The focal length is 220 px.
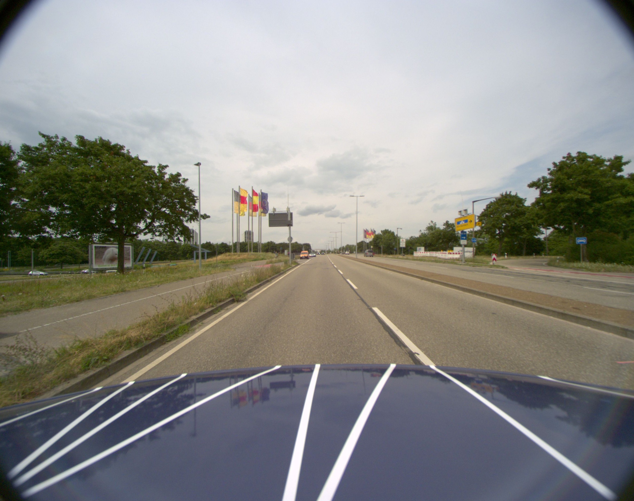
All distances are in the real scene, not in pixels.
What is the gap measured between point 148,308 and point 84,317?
1.25 meters

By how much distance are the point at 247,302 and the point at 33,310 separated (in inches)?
217

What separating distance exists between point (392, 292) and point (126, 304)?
28.8ft

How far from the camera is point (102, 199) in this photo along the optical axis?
17.0 meters

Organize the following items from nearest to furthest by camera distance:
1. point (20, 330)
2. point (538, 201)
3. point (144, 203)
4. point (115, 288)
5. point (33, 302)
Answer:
point (20, 330), point (33, 302), point (115, 288), point (144, 203), point (538, 201)

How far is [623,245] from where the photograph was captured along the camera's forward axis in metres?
21.8

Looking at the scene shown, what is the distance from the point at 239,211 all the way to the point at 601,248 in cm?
6738

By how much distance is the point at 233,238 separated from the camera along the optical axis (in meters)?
64.0

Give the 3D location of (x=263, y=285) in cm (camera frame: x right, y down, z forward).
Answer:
(-264, 159, 1077)

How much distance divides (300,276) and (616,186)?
96.3ft

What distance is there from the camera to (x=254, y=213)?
6905 cm

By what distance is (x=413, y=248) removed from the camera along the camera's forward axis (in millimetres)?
77708

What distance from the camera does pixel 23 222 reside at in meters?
18.2

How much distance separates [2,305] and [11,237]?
2666 cm

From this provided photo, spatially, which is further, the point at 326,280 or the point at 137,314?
the point at 326,280

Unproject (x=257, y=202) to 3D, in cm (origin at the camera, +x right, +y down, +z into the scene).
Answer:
(-1684, -1391, 6196)

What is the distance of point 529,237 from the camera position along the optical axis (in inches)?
2396

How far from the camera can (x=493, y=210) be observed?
48.6 meters

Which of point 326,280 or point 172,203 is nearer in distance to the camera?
point 326,280

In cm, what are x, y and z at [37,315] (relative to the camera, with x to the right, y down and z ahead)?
(-715, 158, 568)

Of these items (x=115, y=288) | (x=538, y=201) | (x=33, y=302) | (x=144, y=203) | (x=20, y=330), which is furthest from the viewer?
(x=538, y=201)

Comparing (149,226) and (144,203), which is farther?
(149,226)

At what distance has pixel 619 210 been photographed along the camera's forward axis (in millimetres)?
19417
